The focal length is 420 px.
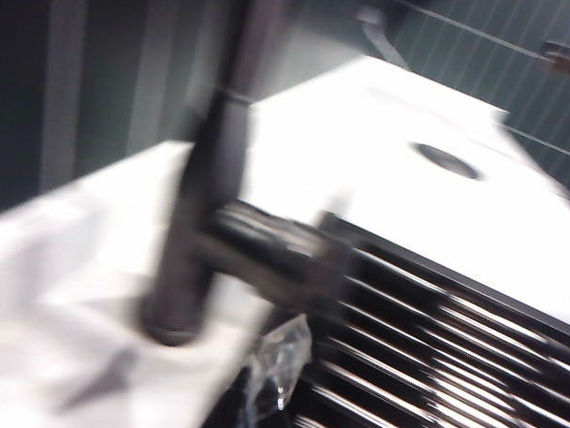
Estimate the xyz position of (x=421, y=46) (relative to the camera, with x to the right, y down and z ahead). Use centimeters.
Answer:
(58.7, -72.0, 182.2)

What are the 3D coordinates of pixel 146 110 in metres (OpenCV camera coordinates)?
(-0.093, -0.070, 0.288)

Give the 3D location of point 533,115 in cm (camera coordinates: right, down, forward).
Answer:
(106.0, -42.0, 180.4)

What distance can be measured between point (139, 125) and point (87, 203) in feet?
0.235

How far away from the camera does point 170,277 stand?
220mm

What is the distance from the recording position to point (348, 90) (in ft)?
3.676

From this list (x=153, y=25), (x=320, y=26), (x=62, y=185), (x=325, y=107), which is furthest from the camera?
(x=325, y=107)

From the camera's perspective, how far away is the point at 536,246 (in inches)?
24.06

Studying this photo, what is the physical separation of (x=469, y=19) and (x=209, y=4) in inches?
69.67

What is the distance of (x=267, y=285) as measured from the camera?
200mm

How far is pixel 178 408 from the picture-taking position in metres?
0.210

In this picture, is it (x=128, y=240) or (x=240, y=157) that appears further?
(x=128, y=240)

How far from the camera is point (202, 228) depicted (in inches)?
8.08

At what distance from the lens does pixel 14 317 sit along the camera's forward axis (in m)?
0.216

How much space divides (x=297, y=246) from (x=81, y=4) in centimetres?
14.6

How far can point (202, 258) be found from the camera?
0.211 meters

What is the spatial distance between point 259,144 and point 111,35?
0.361 m

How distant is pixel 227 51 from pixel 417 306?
334mm

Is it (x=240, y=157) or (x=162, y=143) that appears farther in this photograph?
(x=162, y=143)

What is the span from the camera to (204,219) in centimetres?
20.4

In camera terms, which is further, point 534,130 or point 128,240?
point 534,130

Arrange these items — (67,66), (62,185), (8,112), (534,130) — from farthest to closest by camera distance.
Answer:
(534,130), (62,185), (67,66), (8,112)

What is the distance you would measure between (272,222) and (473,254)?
383mm
